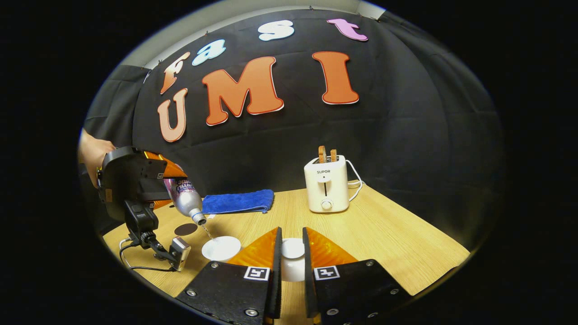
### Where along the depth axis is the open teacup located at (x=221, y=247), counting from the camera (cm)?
19 centimeters.

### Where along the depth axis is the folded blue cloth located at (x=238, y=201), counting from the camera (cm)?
54 centimeters.

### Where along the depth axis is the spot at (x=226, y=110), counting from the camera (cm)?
54 centimeters.

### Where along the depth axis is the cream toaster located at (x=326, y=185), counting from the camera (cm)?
36 centimeters.

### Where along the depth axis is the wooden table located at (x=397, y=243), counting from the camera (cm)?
17 centimeters.

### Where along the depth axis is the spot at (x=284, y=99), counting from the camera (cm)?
51 centimeters.

